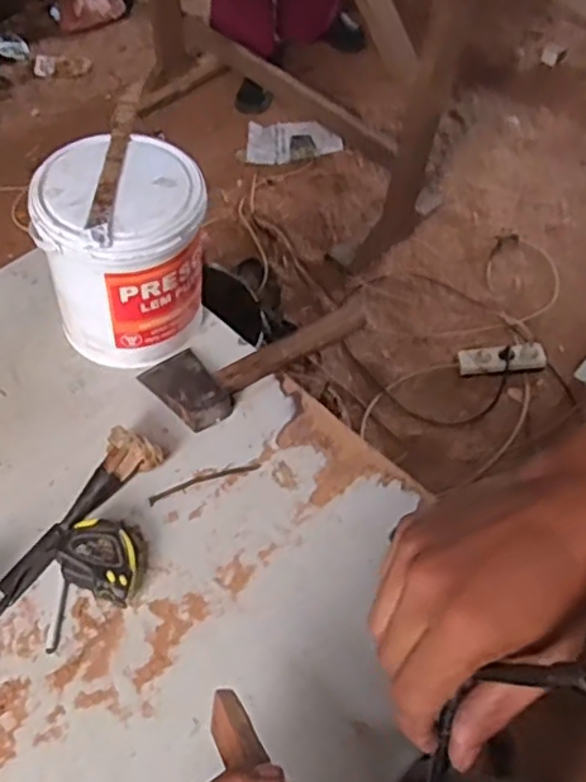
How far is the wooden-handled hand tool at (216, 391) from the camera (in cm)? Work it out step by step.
Opposite edges: (165, 405), (359, 302)
Actual size across the view ≈ 26.8 cm
Apparent size = √((359 - 165)² + (405 - 302)²) = 220 px
Focal length ≈ 720 px
Depth = focal length × actual size / apparent size = 720 × 26.8 / 220 = 87.7 cm
